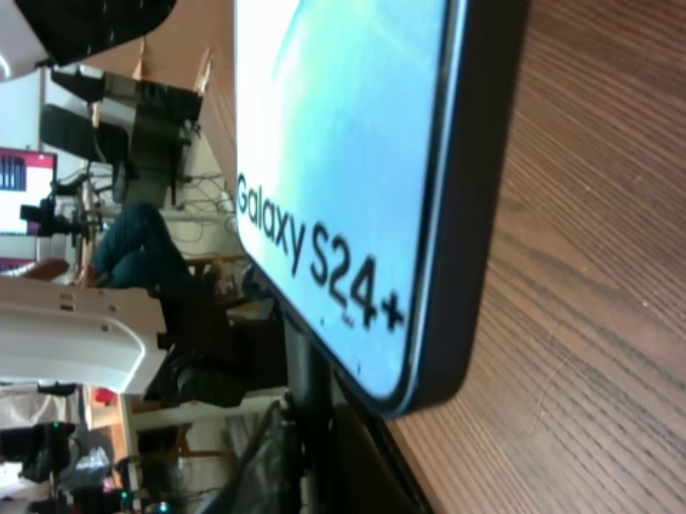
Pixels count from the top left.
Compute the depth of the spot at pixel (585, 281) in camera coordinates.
roughly 24.4 centimeters
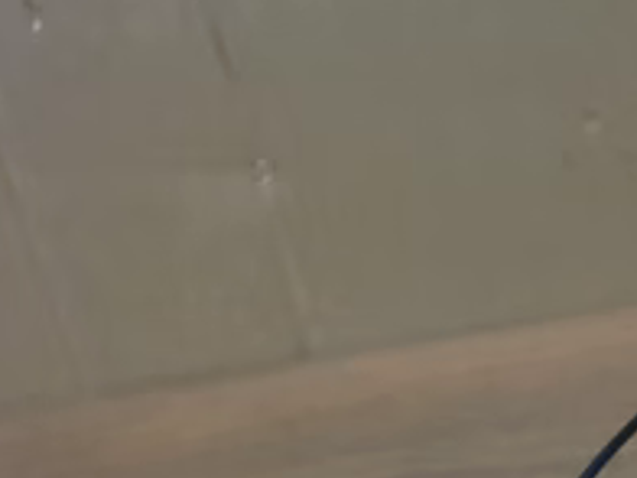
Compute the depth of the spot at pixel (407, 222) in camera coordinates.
roughly 62.8 centimeters
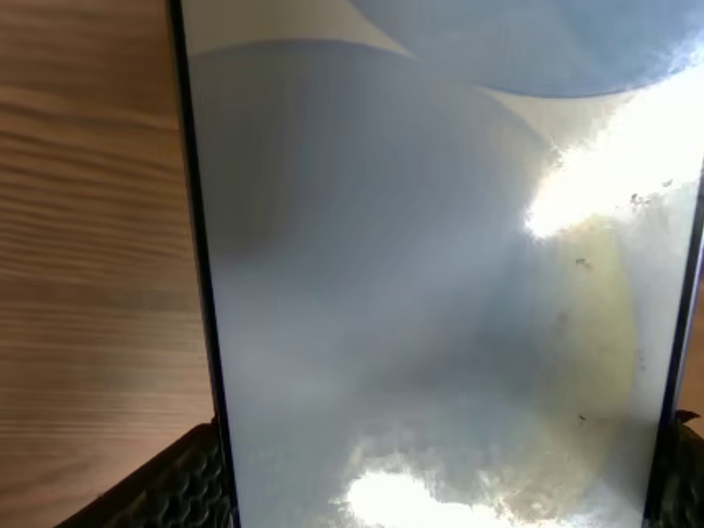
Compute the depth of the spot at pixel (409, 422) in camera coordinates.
roughly 8.9 centimeters
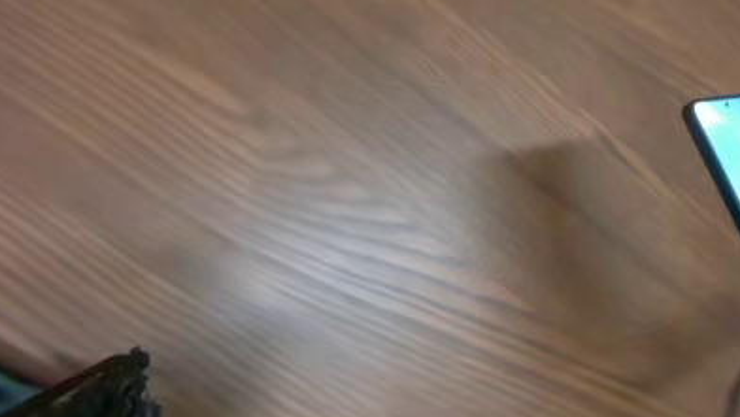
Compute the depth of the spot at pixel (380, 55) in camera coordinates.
roughly 45.5 centimeters
